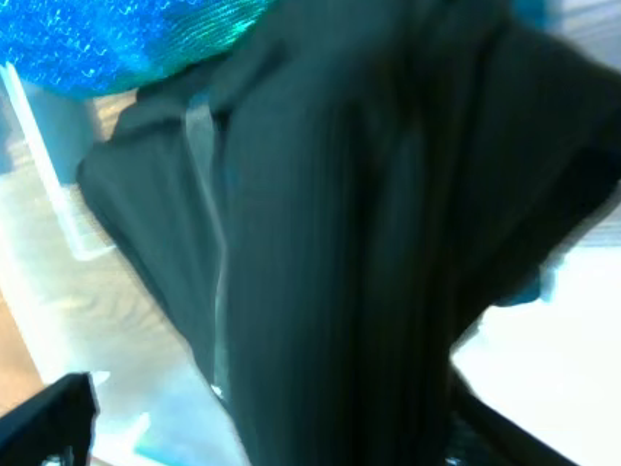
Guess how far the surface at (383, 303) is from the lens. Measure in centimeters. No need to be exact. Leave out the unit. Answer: 8
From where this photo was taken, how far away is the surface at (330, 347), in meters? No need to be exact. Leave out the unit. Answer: 0.08
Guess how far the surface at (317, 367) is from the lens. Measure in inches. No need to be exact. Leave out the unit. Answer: 3
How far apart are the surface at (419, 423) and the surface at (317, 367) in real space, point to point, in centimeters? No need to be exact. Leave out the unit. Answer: 2
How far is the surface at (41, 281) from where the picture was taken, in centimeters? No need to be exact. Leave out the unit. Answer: 47
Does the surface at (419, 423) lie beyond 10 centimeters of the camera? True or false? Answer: False.
